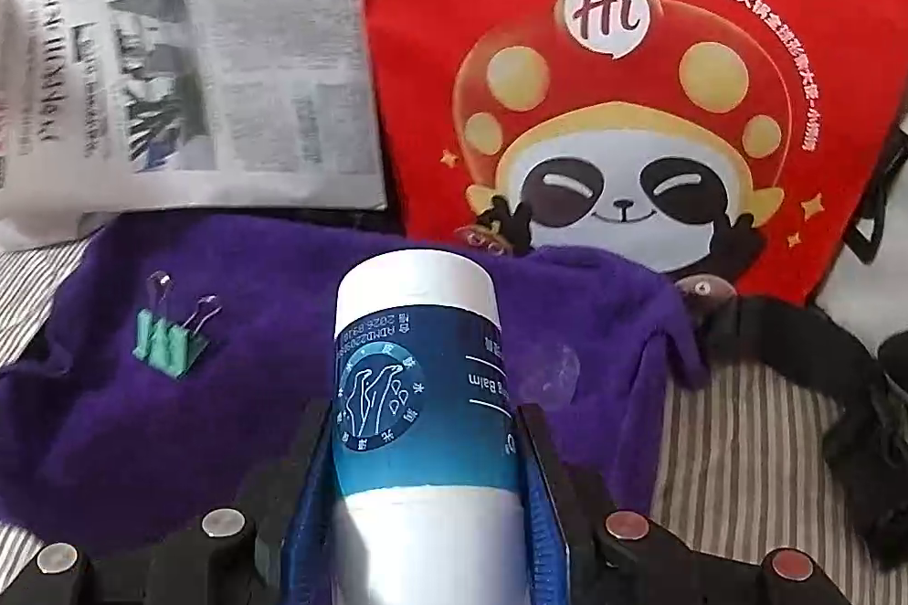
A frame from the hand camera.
Width-wise, the blue printed label located at (421, 372) comes in at 3.1 cm.
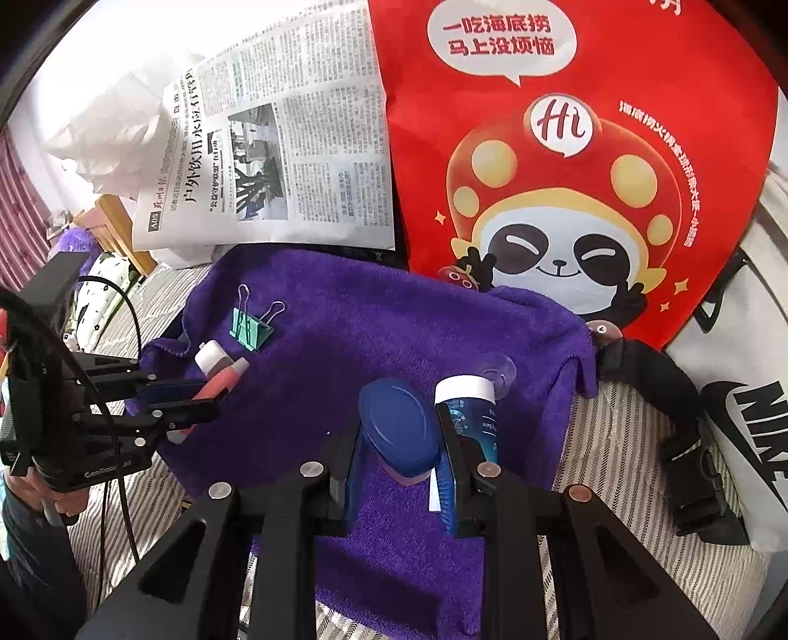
Width-wise, the blue oval case located at (400, 425) comes in at 2.4 cm.
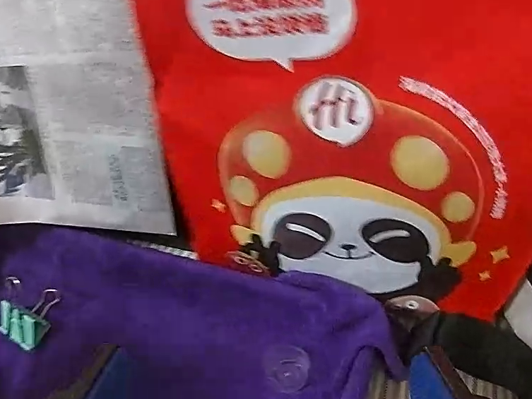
Width-wise, the cartoon panda located at (345, 185) comes in at 14.5 cm.
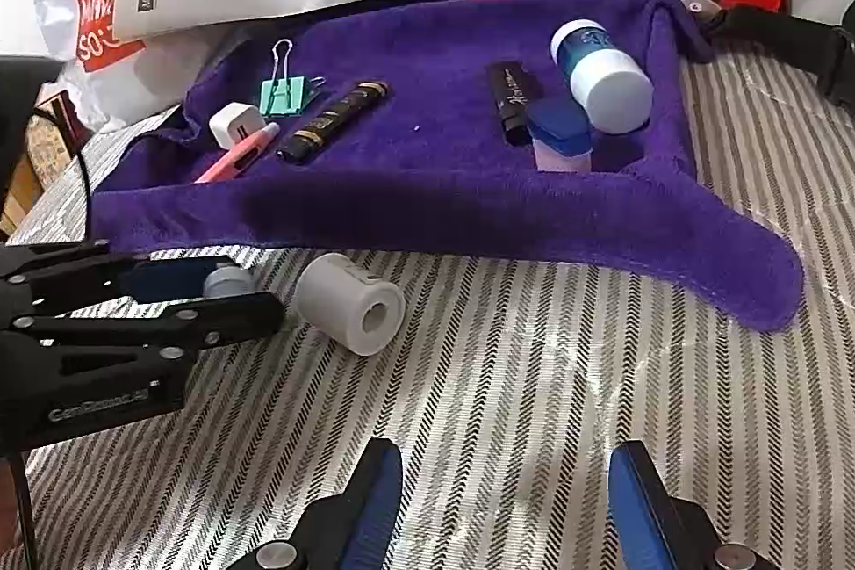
Width-wise, the blue lid located at (560, 124) comes in at 2.4 cm.
